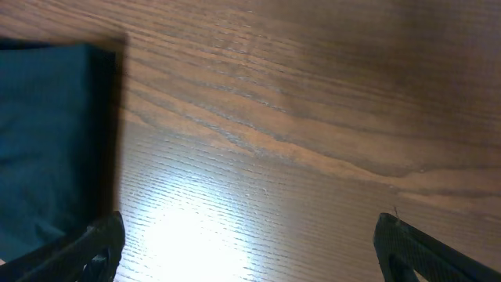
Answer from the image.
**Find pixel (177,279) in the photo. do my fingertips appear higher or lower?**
higher

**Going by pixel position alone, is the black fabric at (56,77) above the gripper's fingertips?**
yes

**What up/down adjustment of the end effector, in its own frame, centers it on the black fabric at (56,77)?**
up by 2.5 cm

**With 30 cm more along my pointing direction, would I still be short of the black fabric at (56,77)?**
no

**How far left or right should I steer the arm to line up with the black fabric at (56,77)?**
left by 18.6 cm

